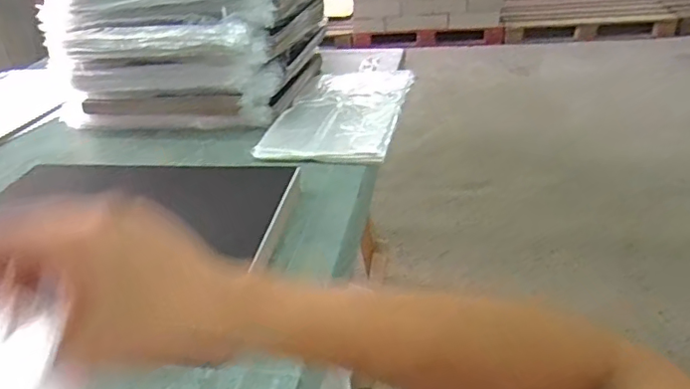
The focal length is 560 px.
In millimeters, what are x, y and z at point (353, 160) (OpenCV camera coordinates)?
(13, -62, 1020)

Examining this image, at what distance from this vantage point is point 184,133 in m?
1.223

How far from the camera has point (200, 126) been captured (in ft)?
4.023

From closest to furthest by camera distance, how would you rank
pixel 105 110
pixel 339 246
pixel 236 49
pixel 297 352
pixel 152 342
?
pixel 152 342
pixel 297 352
pixel 339 246
pixel 236 49
pixel 105 110

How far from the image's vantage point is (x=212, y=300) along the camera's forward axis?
0.808 feet

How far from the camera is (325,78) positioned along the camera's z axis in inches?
57.50

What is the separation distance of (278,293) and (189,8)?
0.972m

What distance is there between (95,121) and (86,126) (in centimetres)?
4.2

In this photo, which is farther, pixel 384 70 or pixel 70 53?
pixel 384 70

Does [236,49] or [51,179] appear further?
[236,49]

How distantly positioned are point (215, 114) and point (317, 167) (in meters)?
0.336

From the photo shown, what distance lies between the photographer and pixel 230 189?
951 millimetres

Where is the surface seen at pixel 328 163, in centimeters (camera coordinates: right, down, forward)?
(-3.2, -5.7, 102.1)

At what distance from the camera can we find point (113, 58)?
1.133 metres

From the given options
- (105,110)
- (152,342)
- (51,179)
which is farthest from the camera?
(105,110)

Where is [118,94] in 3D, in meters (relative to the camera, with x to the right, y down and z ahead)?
(-0.504, -0.223, 1.211)

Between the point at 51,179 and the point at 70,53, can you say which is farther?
the point at 70,53

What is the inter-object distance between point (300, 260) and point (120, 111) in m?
0.704

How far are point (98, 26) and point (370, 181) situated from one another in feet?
2.147

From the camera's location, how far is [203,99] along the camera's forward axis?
1.196 meters

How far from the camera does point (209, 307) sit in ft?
0.806

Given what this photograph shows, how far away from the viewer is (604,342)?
0.288 meters
